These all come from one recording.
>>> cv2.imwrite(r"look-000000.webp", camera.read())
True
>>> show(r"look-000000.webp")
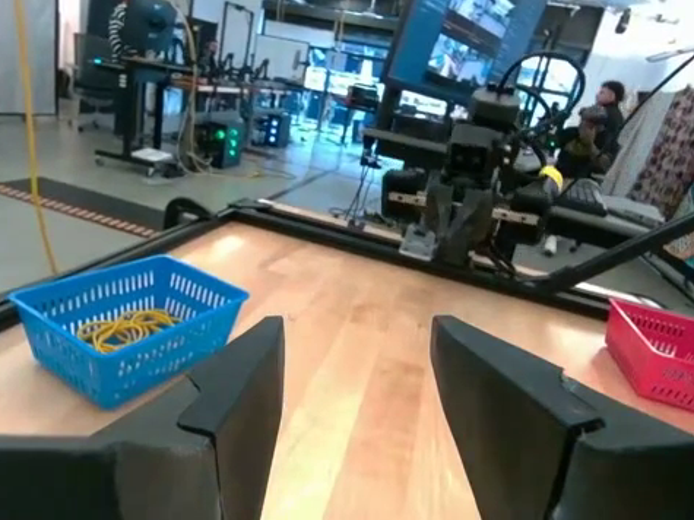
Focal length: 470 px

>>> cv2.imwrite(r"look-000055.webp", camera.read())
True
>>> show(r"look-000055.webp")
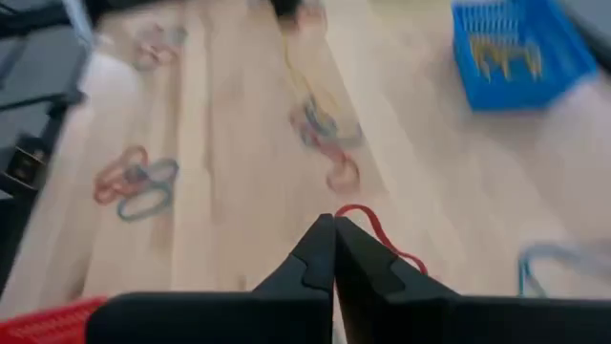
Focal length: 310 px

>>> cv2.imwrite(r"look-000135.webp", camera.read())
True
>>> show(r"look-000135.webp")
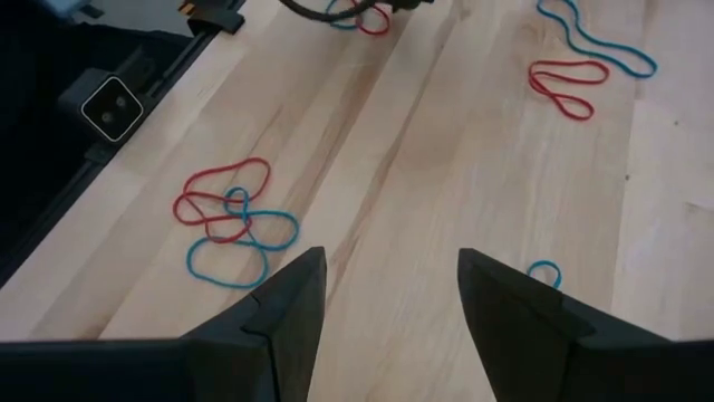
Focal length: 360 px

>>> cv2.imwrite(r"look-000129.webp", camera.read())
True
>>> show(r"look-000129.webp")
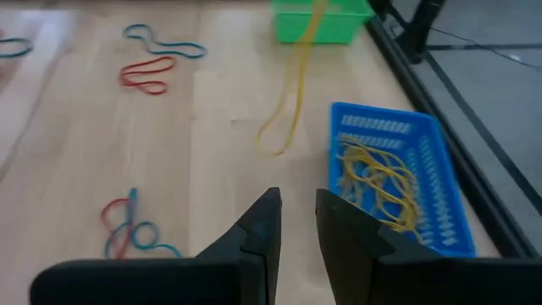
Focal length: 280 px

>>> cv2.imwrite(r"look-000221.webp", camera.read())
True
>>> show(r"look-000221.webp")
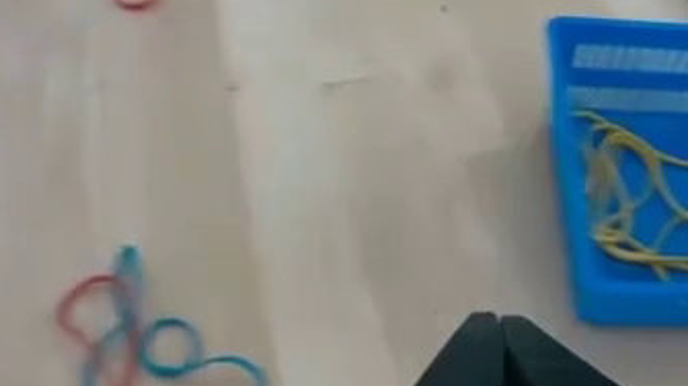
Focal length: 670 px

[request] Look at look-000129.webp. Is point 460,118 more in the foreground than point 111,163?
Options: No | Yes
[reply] No
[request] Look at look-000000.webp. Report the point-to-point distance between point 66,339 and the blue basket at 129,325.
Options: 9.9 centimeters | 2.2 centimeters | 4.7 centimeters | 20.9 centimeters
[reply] 9.9 centimeters
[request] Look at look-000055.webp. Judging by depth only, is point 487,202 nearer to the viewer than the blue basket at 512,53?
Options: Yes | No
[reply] Yes
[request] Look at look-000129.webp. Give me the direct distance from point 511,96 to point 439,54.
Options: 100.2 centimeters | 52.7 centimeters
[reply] 52.7 centimeters
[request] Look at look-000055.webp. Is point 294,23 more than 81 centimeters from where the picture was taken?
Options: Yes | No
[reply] No
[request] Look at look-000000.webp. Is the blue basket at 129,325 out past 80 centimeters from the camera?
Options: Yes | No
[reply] No
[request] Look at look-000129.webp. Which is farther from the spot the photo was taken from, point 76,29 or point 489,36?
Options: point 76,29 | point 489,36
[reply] point 489,36
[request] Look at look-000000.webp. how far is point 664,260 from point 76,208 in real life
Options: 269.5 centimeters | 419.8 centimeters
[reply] 419.8 centimeters
